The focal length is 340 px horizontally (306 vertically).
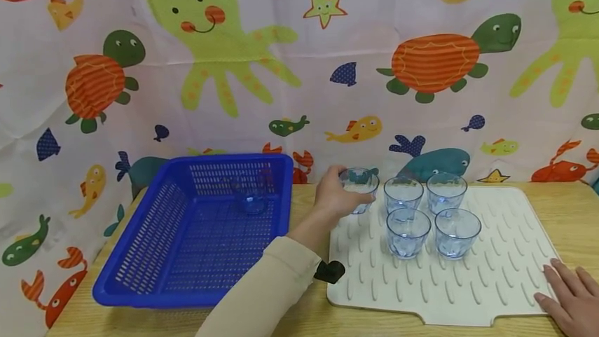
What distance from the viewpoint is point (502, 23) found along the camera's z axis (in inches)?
19.88

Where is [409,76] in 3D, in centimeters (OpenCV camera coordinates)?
(19.1, -17.6, 58.4)

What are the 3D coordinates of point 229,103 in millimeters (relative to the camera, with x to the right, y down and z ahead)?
(-130, -136, 658)

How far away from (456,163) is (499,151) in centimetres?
8.6

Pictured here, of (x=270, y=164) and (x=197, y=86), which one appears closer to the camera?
(x=197, y=86)

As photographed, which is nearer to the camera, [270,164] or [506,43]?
[506,43]

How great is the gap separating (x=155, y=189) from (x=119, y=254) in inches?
6.33

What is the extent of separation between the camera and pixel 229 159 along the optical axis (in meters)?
0.718

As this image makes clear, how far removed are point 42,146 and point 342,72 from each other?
0.472 meters

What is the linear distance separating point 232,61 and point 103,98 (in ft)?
0.826

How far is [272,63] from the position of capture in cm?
59.9

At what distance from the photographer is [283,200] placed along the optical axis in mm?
603

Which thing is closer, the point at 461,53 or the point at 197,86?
the point at 461,53

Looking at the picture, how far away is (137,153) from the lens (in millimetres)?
748

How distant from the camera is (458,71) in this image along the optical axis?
0.566 metres

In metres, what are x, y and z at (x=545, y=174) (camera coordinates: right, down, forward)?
(0.522, 0.014, 0.684)

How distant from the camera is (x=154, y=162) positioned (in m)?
0.774

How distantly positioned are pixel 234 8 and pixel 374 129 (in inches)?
13.12

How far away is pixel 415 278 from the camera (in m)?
0.550

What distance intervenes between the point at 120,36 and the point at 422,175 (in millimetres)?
634

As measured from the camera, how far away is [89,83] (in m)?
0.613
